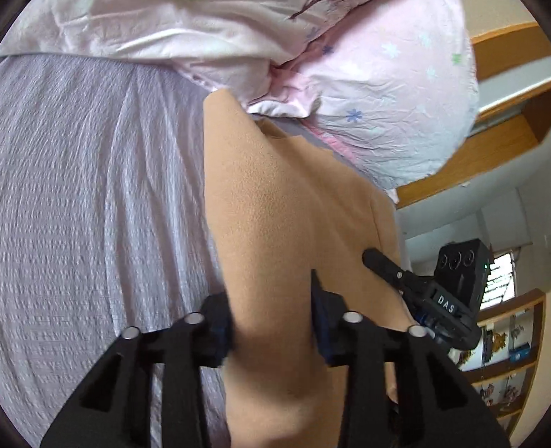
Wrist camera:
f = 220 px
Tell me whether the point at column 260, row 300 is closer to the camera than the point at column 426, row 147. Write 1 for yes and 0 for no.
1
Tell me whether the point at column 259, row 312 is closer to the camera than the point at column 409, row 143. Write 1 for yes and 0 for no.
1
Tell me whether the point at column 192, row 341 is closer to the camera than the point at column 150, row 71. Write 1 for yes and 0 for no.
1
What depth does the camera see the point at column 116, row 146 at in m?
0.093 metres
